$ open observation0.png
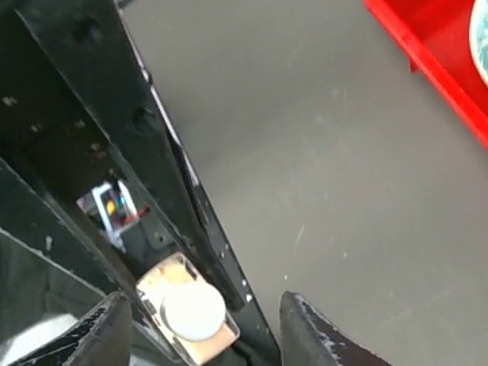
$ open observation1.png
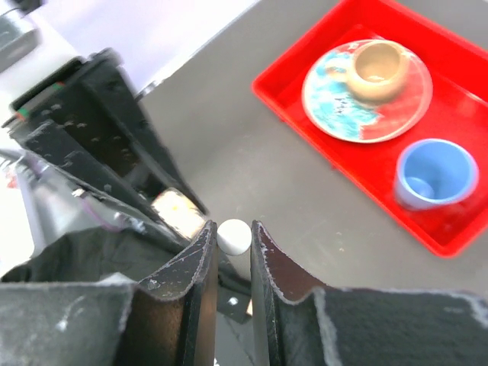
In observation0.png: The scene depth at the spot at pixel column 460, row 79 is 54 cm.
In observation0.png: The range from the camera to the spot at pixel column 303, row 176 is 57 cm.
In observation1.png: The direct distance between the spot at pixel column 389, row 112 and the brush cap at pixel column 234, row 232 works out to 52 cm.
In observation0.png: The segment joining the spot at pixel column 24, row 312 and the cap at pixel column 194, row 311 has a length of 54 cm.
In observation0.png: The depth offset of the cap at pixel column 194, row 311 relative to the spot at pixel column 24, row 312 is -46 cm.
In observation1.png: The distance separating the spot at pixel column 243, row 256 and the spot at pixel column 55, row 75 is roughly 45 cm.
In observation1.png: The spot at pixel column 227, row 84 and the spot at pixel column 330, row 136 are 27 cm apart.
